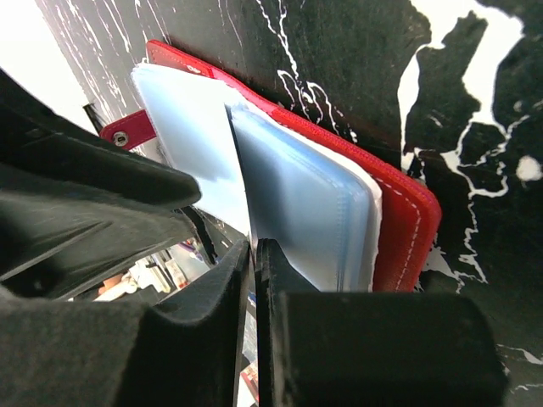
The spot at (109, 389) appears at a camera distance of three centimetres.
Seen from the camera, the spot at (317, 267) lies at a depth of twelve centimetres.
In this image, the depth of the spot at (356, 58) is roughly eight centimetres.
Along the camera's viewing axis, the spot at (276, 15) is nine centimetres out.
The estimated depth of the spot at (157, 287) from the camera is one hundred thirty-five centimetres.
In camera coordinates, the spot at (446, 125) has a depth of seven centimetres.
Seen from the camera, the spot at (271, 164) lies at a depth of eleven centimetres.
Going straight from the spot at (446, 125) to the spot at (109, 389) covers seven centimetres.
